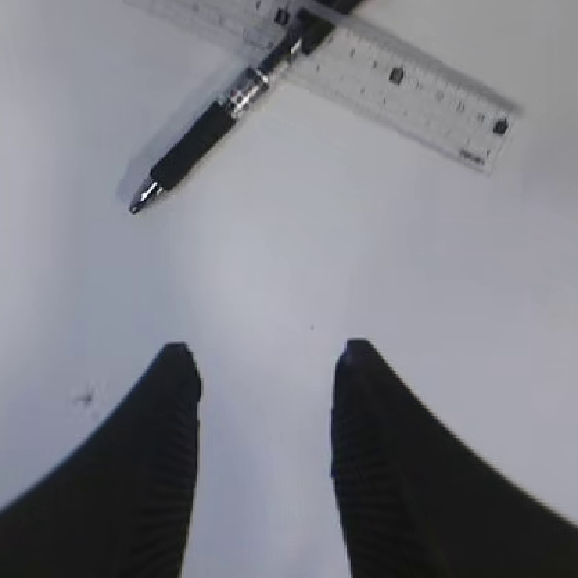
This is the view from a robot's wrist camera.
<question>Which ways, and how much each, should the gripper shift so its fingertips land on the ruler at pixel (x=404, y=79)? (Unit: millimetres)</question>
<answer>59 to the right, then 13 up, then 164 forward</answer>
